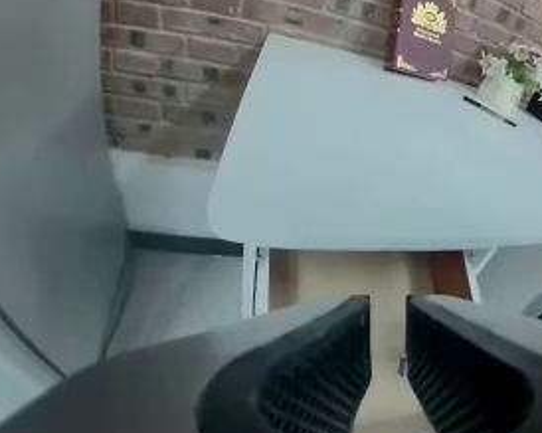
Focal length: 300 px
The Euclidean distance from the spot at (499, 129) to the dark red book at (420, 28) measures 28.9cm.
Between the spot at (171, 28) and the drawer at (343, 281), the distance is 64.8cm.
The camera is separated from the spot at (442, 256) by 43.5cm.
The straight-line distance between the spot at (313, 194) and the spot at (398, 20) is 51.2cm.
The picture puts the drawer at (343, 281) at a depth of 45.5cm.
